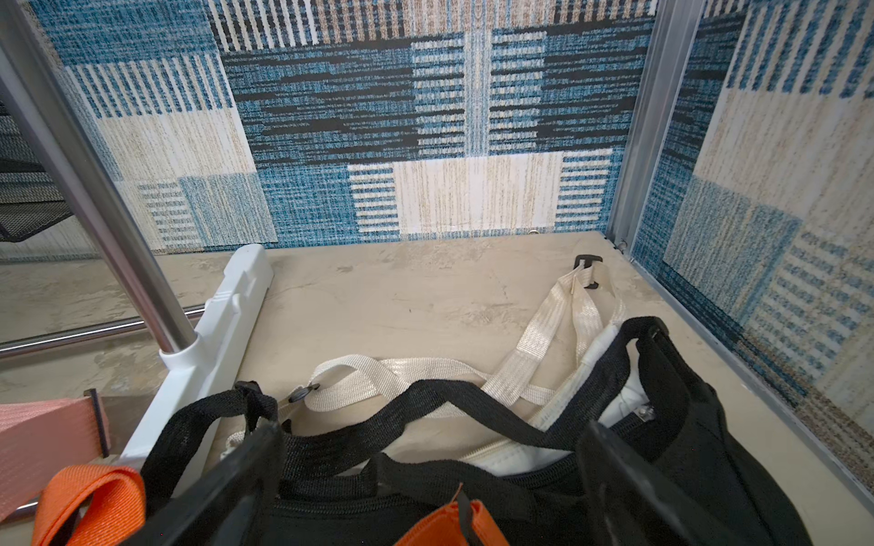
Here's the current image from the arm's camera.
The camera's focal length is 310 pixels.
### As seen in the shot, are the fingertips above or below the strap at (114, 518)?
Above

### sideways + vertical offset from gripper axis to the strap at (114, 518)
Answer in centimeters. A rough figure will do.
15 cm left / 8 cm down

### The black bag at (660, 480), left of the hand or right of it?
Right

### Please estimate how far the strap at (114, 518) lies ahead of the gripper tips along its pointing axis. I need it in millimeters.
18 mm

